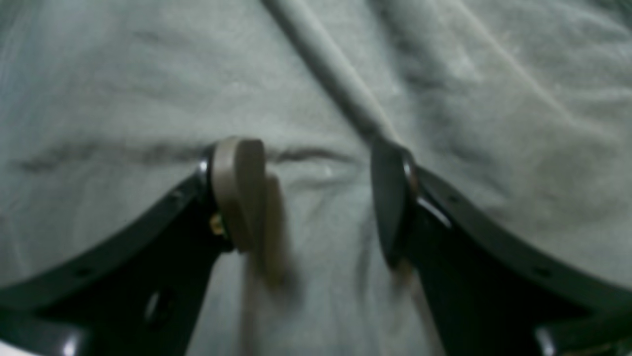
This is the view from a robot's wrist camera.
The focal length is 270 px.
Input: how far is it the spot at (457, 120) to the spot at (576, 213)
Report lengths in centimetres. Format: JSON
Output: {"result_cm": 6.9}
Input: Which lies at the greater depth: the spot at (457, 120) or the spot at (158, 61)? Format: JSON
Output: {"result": "spot at (158, 61)"}
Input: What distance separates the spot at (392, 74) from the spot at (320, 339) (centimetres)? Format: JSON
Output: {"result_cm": 14.5}
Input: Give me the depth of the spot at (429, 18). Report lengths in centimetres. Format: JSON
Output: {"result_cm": 13.5}
